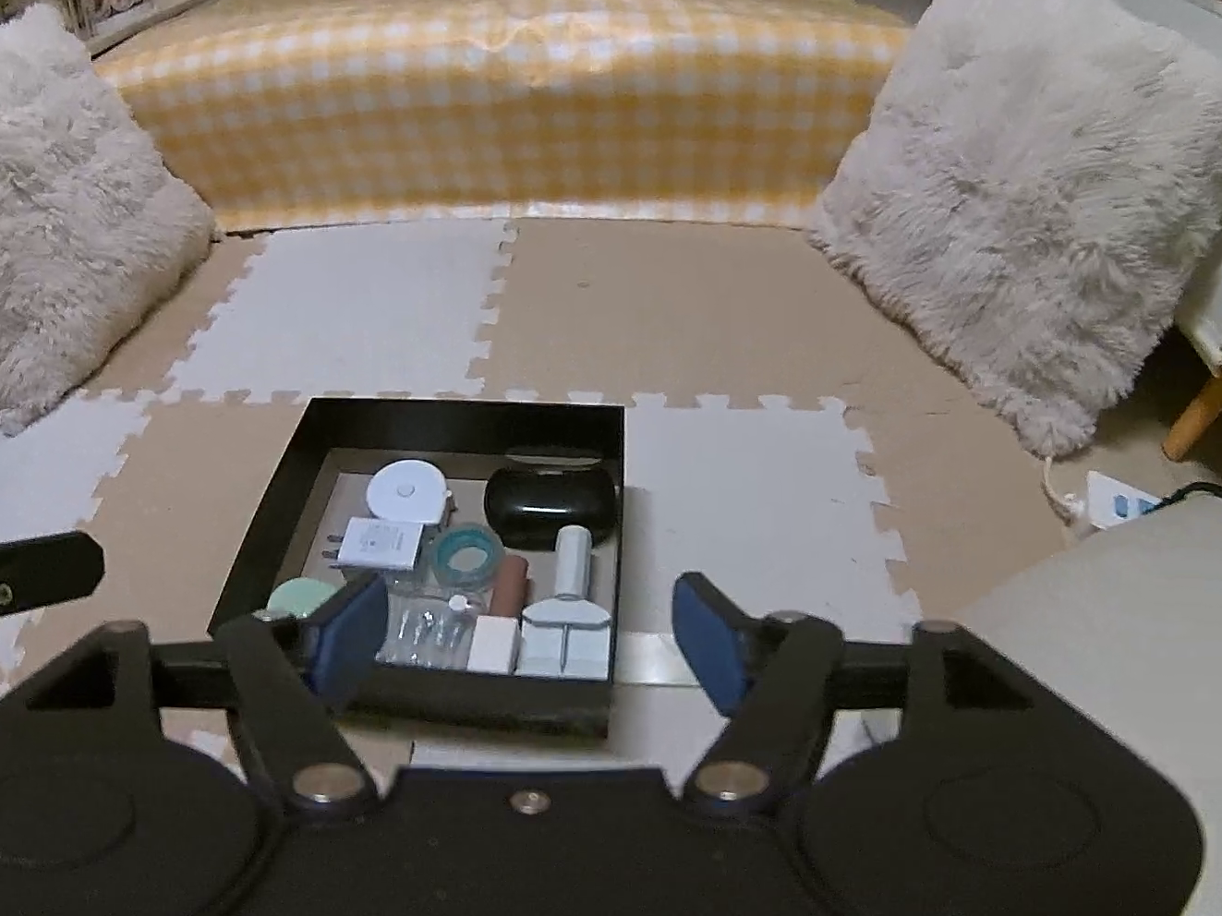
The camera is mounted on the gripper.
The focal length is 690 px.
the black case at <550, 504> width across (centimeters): 5.1
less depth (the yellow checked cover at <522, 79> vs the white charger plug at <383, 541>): white charger plug
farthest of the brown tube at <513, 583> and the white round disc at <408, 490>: white round disc
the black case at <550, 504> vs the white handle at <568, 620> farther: black case
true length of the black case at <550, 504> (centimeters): 8.0
